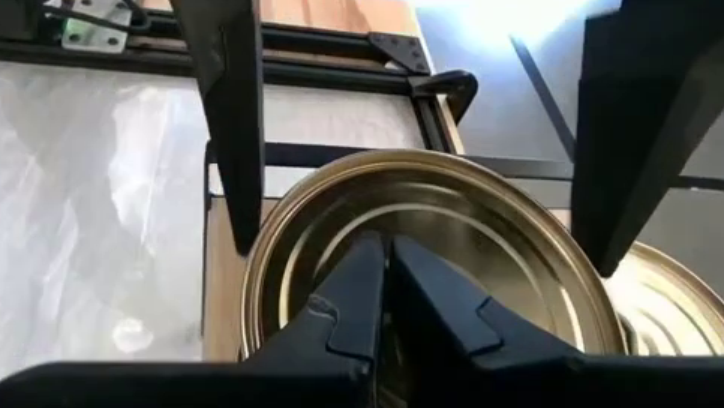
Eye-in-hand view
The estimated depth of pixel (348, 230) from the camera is 11.9 centimetres.
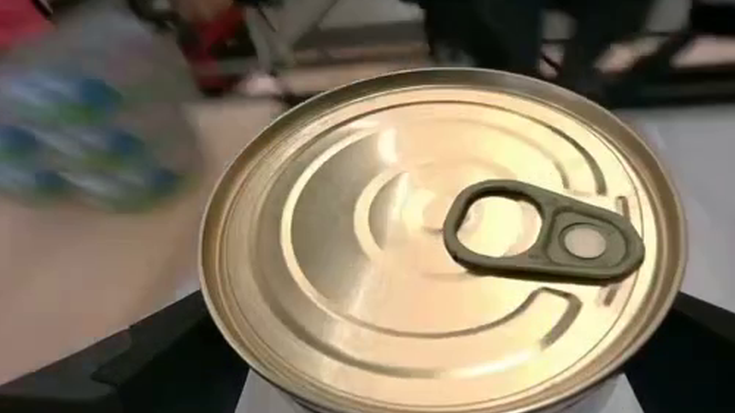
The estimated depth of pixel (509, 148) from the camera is 9.5 centimetres.
